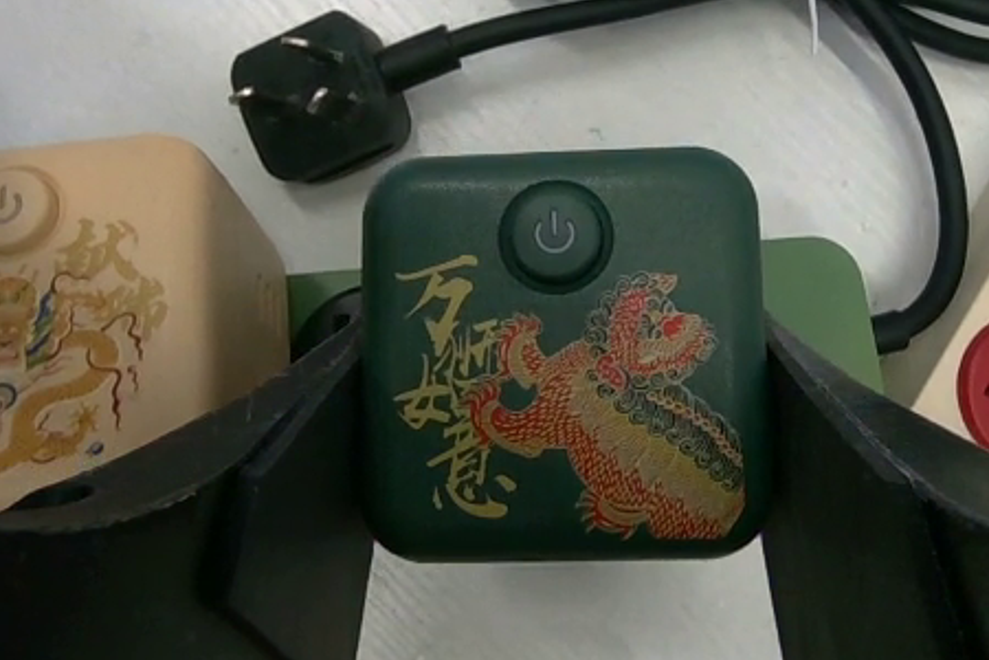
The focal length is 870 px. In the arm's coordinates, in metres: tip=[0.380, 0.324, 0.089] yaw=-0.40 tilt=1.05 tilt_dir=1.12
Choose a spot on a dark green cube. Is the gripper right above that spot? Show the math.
Dark green cube: pixel (565, 408)
Going straight down, the gripper lands at: (567, 337)
Offset right in the picture ≈ -0.003 m
Offset up in the picture ≈ -0.012 m
Picture right, in the arm's axes = (cos(yaw), sin(yaw)) = (cos(-0.40), sin(-0.40)) = (0.921, -0.389)
Picture up, in the arm's axes = (-sin(yaw), cos(yaw)) = (0.389, 0.921)
Move = offset right × picture right + offset up × picture up = -0.003 × (0.921, -0.389) + (-0.012) × (0.389, 0.921) = (-0.007, -0.010) m
Target = tip + move = (0.380, 0.324) + (-0.007, -0.010) = (0.373, 0.314) m
Distance to move = √((-0.007)² + (-0.010)²) = 0.012 m
Lined up (within 0.02 m)? 0.012 < 0.02, so yes
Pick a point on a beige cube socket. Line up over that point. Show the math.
Beige cube socket: pixel (62, 302)
Going straight down, the gripper lands at: (567, 337)
Offset right in the picture ≈ -0.075 m
Offset up in the picture ≈ 0.004 m
Picture right, in the arm's axes = (cos(yaw), sin(yaw)) = (cos(-0.40), sin(-0.40)) = (0.921, -0.389)
Picture up, in the arm's axes = (-sin(yaw), cos(yaw)) = (0.389, 0.921)
Move = offset right × picture right + offset up × picture up = -0.075 × (0.921, -0.389) + 0.004 × (0.389, 0.921) = (-0.068, 0.033) m
Target = tip + move = (0.380, 0.324) + (-0.068, 0.033) = (0.312, 0.357) m
Distance to move = √((-0.068)² + 0.033²) = 0.076 m
Lined up before the move (within 0.02 m)? 0.076 ≥ 0.02, so no
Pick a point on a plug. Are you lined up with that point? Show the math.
Plug: pixel (317, 93)
Going straight down, the gripper lands at: (567, 337)
Offset right in the picture ≈ -0.055 m
Offset up in the picture ≈ 0.057 m
Picture right, in the arm's axes = (cos(yaw), sin(yaw)) = (cos(-0.40), sin(-0.40)) = (0.921, -0.389)
Picture up, in the arm's axes = (-sin(yaw), cos(yaw)) = (0.389, 0.921)
Move = offset right × picture right + offset up × picture up = -0.055 × (0.921, -0.389) + 0.057 × (0.389, 0.921) = (-0.028, 0.074) m
Target = tip + move = (0.380, 0.324) + (-0.028, 0.074) = (0.352, 0.398) m
Distance to move = √((-0.028)² + 0.074²) = 0.079 m
Lined up (within 0.02 m)? 0.079 ≥ 0.02, so no
